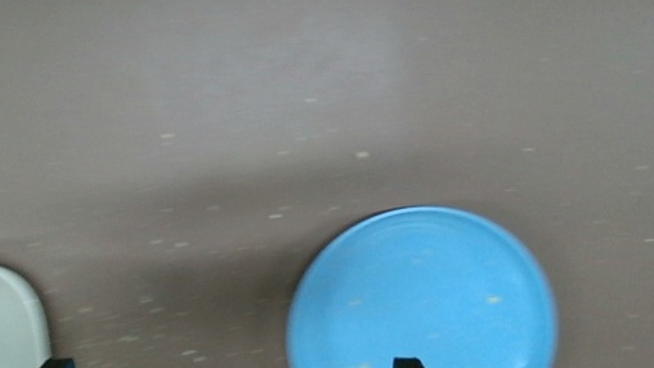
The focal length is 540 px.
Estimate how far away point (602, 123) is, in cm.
41.2
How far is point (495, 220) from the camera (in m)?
0.42
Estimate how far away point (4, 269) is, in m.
0.41
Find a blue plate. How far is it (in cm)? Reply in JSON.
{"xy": [433, 284], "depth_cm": 41.4}
